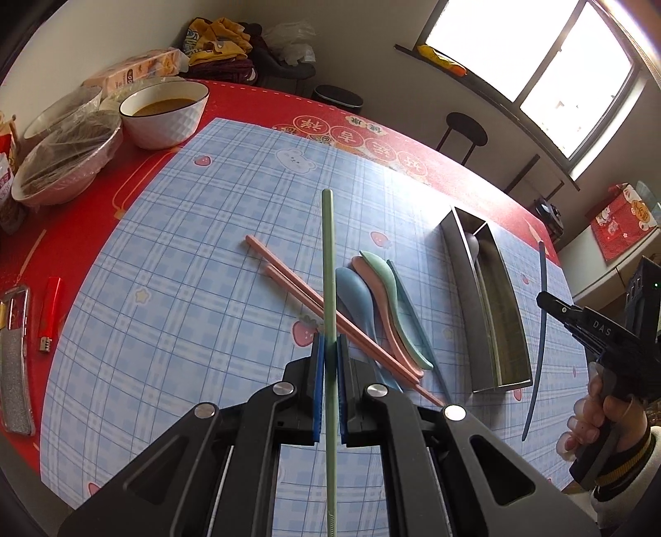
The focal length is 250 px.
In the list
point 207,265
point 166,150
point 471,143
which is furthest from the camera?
point 471,143

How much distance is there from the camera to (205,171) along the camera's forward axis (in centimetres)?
29.0

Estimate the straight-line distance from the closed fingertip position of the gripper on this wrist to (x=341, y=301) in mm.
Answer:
117

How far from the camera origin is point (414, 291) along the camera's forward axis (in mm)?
293

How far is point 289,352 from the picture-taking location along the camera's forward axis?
214mm

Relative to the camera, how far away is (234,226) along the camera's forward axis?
26.1 centimetres

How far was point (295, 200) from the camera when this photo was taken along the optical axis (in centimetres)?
30.9

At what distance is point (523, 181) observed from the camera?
46.90 inches

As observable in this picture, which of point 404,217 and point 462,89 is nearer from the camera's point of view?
point 404,217

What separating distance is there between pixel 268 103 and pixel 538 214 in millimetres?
1440

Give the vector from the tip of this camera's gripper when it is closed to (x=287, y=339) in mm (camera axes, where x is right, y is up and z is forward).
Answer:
(-36, -23, 89)

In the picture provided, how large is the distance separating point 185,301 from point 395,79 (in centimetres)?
127.3

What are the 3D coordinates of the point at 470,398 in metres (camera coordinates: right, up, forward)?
(0.167, -0.146, 0.240)

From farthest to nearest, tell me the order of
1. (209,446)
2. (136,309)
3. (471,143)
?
(471,143)
(136,309)
(209,446)

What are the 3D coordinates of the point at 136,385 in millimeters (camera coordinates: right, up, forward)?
(-161, -93, 152)

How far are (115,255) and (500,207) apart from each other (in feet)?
2.50

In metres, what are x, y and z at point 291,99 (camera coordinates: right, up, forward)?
(-0.086, 0.401, 0.478)

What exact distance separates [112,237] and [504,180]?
178.1 centimetres

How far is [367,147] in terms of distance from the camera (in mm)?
443

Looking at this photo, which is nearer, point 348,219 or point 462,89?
point 348,219

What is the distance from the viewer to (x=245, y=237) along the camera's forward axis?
25.9 cm

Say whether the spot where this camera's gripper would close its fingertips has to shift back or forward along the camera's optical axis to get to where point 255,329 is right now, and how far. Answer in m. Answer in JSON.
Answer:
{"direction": "forward", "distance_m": 0.084}

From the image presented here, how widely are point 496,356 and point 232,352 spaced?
32.4 centimetres

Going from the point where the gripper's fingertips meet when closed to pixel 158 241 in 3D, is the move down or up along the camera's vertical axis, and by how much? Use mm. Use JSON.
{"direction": "up", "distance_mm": 70}

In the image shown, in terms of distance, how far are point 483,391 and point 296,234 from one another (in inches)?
11.22

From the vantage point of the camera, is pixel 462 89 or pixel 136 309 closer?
pixel 136 309

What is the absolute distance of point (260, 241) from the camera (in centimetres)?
26.2
